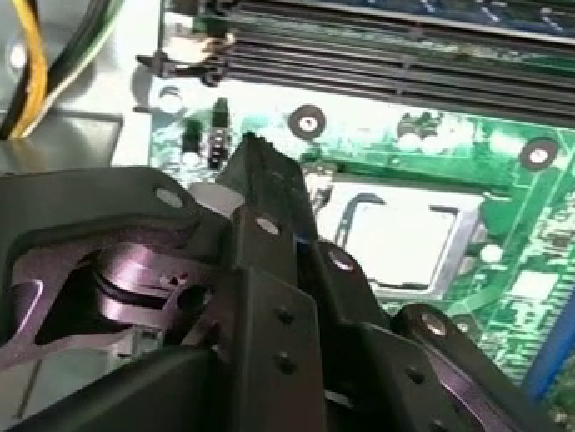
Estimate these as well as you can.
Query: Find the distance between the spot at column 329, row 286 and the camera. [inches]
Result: The depth is 4.7 inches.
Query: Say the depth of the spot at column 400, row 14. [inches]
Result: That's 6.4 inches.
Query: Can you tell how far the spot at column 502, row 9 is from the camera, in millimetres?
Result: About 177 millimetres.
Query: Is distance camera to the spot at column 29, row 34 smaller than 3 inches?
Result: No.
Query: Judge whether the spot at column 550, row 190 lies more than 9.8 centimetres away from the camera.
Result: Yes.
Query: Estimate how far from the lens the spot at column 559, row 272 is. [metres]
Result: Somewhere near 0.248 metres.
